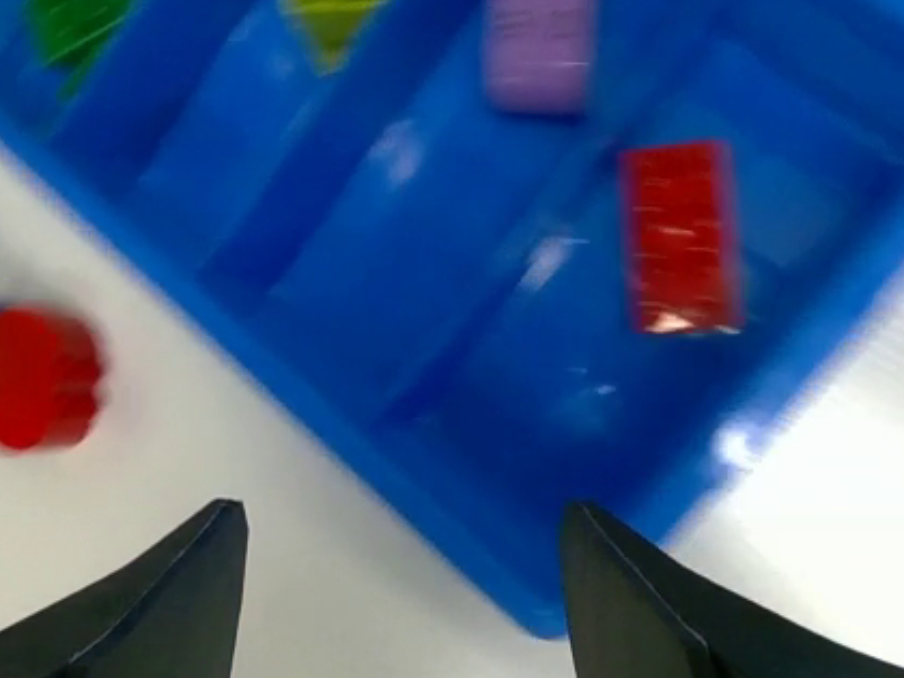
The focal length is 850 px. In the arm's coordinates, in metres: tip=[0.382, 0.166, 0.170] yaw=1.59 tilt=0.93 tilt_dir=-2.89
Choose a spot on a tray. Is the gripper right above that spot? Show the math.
Tray: pixel (465, 526)
Spot straight below the gripper: (541, 469)
Error right in the picture ~ -0.012 m
Error up in the picture ~ -0.013 m
Picture right, in the arm's axes = (cos(yaw), sin(yaw)) = (cos(1.59), sin(1.59)) = (-0.019, 1.000)
Picture up, in the arm's axes = (-sin(yaw), cos(yaw)) = (-1.000, -0.019)
Move = error right * picture right + error up * picture up = -0.012 * (-0.019, 1.000) + (-0.013) * (-1.000, -0.019) = (0.013, -0.012) m
New position = tip + move = (0.382, 0.166) + (0.013, -0.012) = (0.395, 0.154) m
Length of the move = sqrt(0.013**2 + (-0.012)**2) = 0.018 m
Lined up (within 0.02 m)? 0.018 < 0.02, so yes
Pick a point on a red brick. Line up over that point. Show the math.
Red brick: pixel (674, 231)
Spot straight below the gripper: (541, 469)
Error right in the picture ~ 0.050 m
Error up in the picture ~ 0.082 m
Picture right, in the arm's axes = (cos(yaw), sin(yaw)) = (cos(1.59), sin(1.59)) = (-0.019, 1.000)
Picture up, in the arm's axes = (-sin(yaw), cos(yaw)) = (-1.000, -0.019)
Move = error right * picture right + error up * picture up = 0.050 * (-0.019, 1.000) + 0.082 * (-1.000, -0.019) = (-0.083, 0.048) m
New position = tip + move = (0.382, 0.166) + (-0.083, 0.048) = (0.299, 0.214) m
Length of the move = sqrt((-0.083)**2 + 0.048**2) = 0.096 m
Lined up before moving (within 0.02 m)? 0.096 >= 0.02, so no
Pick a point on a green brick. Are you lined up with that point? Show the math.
Green brick: pixel (80, 3)
Spot straight below the gripper: (541, 469)
Error right in the picture ~ -0.185 m
Error up in the picture ~ 0.193 m
Picture right, in the arm's axes = (cos(yaw), sin(yaw)) = (cos(1.59), sin(1.59)) = (-0.019, 1.000)
Picture up, in the arm's axes = (-sin(yaw), cos(yaw)) = (-1.000, -0.019)
Move = error right * picture right + error up * picture up = -0.185 * (-0.019, 1.000) + 0.193 * (-1.000, -0.019) = (-0.189, -0.189) m
New position = tip + move = (0.382, 0.166) + (-0.189, -0.189) = (0.193, -0.023) m
Length of the move = sqrt((-0.189)**2 + (-0.189)**2) = 0.267 m
Lined up (within 0.02 m)? 0.267 >= 0.02, so no
